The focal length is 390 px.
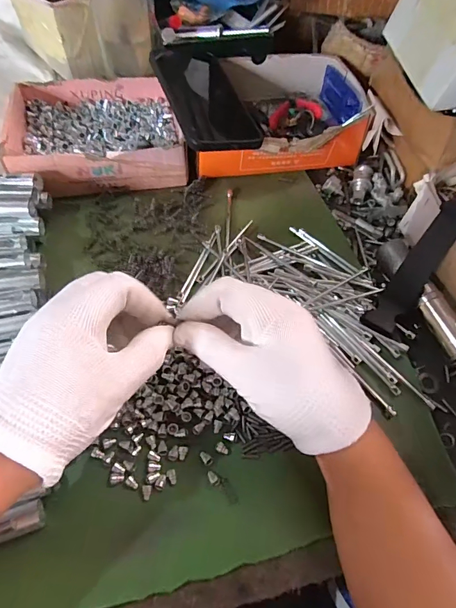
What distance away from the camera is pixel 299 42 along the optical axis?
21.52 inches

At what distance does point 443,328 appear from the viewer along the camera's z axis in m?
0.332

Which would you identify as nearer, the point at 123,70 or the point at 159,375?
the point at 159,375

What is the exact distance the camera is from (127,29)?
430 mm

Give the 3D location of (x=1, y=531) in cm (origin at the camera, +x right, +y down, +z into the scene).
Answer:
(-14.1, 14.2, 24.9)

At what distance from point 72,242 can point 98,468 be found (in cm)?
21.3

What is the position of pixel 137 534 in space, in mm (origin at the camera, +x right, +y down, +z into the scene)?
(-61, 153, 266)

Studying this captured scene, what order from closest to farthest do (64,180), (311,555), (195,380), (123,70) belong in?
(311,555), (195,380), (64,180), (123,70)

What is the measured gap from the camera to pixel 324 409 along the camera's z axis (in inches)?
8.97

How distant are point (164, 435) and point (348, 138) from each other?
0.355m

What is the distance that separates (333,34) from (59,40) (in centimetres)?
33.5

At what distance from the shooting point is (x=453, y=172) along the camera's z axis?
365 mm

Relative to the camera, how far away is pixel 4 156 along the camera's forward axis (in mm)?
360

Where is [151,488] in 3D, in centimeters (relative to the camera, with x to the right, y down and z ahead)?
(-5.3, 12.8, 27.7)

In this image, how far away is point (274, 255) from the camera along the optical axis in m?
0.381

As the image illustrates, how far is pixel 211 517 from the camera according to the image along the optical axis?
10.68 inches

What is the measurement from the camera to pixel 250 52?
0.455 m

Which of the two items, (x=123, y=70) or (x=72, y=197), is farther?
(x=123, y=70)

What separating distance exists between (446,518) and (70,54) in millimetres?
592

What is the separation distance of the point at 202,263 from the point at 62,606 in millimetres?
273

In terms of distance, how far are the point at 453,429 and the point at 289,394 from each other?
0.562 feet

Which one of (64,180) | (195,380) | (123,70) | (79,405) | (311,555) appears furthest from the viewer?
(123,70)

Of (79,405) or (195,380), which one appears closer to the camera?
(79,405)
